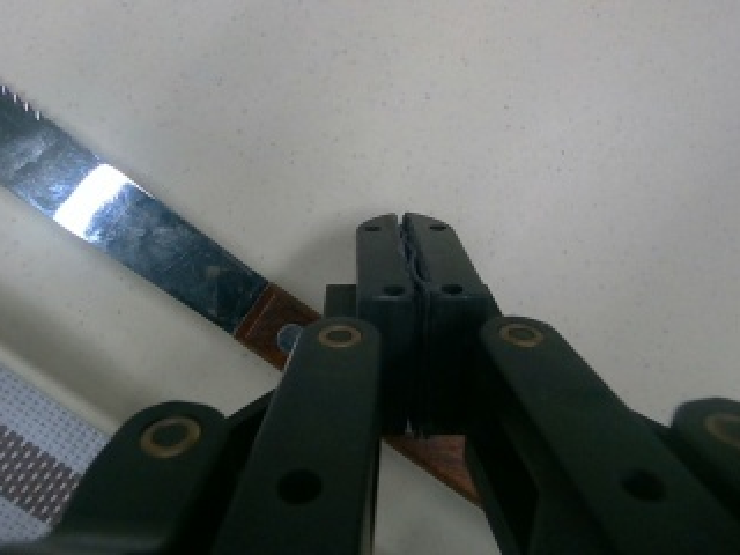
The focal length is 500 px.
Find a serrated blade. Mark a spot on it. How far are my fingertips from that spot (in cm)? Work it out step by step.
Where the fingertips would meet: pixel (410, 286), depth ≈ 11.2 cm
Serrated blade: pixel (109, 220), depth ≈ 9.9 cm
Ahead = object depth - fingertip depth = 9.9 - 11.2 = -1.3 cm
Right of the fingertips ≈ -6.1 cm
Down from the fingertips ≈ -1.3 cm
Total distance = √(ahead² + right² + down²) = √((-1.3)² + (-6.1)² + (-1.3)²) = 6.4 cm
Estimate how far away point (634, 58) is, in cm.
12.0
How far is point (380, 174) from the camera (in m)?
0.109
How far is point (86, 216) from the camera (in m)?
0.099
